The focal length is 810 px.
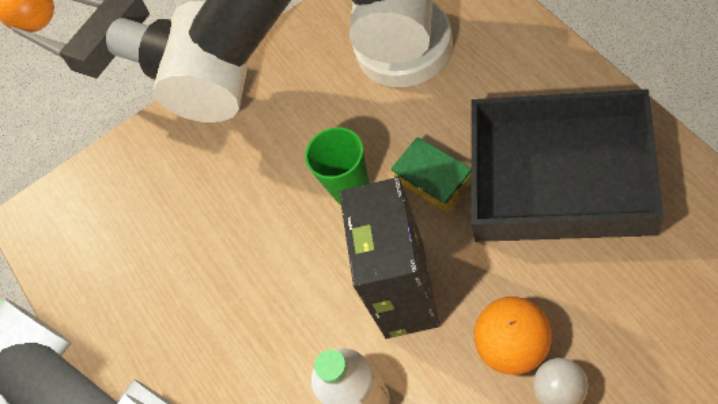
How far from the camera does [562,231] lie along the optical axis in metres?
0.925

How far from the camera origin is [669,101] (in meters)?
1.956

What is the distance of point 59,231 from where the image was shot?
110.0 centimetres

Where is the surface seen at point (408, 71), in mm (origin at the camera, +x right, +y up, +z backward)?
(66, 170, -1057)

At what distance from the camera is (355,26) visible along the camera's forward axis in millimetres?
999

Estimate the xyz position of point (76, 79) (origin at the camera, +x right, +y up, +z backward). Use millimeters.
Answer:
(-802, 350, -2394)

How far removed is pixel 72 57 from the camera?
1050mm

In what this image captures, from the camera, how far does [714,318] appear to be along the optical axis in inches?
33.92

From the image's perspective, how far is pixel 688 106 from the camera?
1.938 meters

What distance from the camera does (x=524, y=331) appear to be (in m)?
0.826

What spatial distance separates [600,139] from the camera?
987mm

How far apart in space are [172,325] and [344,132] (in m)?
0.314

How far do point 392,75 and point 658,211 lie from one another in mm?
385

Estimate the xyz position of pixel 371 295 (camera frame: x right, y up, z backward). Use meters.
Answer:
(0.014, -0.094, -0.813)
